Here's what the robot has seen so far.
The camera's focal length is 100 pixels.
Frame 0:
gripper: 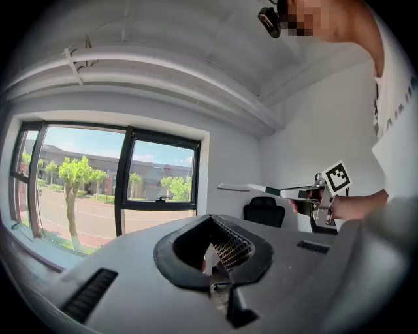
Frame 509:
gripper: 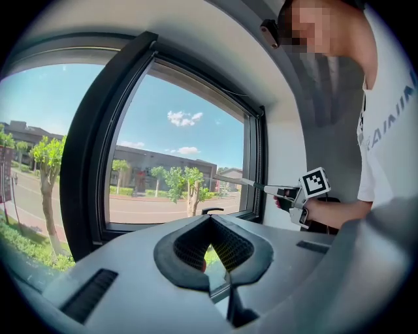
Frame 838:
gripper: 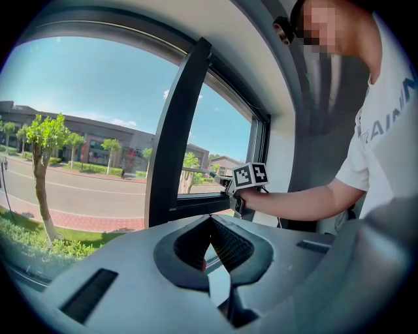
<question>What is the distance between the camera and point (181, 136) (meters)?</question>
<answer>0.35 meters</answer>
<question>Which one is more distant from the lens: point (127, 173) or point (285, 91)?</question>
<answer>Point (285, 91)</answer>
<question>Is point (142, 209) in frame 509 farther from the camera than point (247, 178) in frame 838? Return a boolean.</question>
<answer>True</answer>
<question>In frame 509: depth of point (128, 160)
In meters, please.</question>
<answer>0.30 meters</answer>
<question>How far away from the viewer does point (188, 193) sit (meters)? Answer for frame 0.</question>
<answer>1.31 meters</answer>
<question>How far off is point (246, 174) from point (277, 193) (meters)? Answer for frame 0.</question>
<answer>1.19 meters</answer>
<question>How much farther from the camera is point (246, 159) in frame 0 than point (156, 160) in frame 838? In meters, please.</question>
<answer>1.15 meters</answer>
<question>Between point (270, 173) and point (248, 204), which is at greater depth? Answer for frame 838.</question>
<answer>Point (270, 173)</answer>
